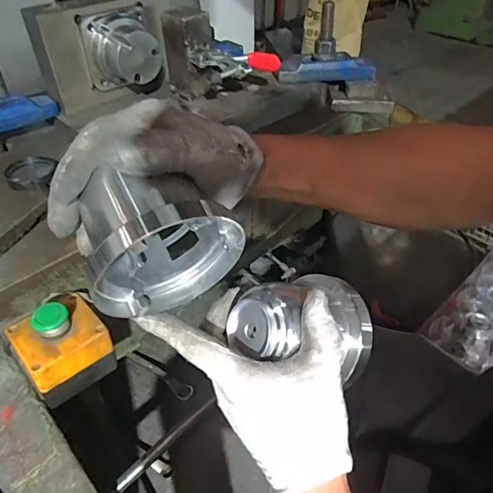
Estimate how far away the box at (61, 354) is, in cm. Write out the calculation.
Edges: (24, 373), (103, 323)
True size: about 9.6 cm
Apparent size = sqrt((103 - 24)^2 + (373 - 323)^2) = 93 px
Focal length: about 430 px
Depth = focal length * true size / apparent size = 430 * 9.6 / 93 = 44.4 cm
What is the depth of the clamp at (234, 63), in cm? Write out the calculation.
Edges: (188, 59), (280, 69)
True size: about 12.5 cm
Apparent size = sqrt((280 - 188)^2 + (69 - 59)^2) = 93 px
Depth = focal length * true size / apparent size = 430 * 12.5 / 93 = 57.8 cm
